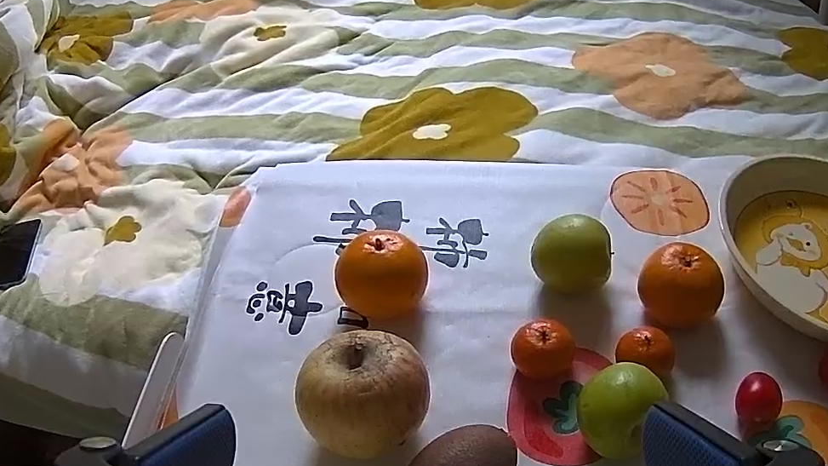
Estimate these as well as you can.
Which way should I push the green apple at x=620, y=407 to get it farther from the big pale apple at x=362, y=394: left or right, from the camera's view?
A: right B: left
A
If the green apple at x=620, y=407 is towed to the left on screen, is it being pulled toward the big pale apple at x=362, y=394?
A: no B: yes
B
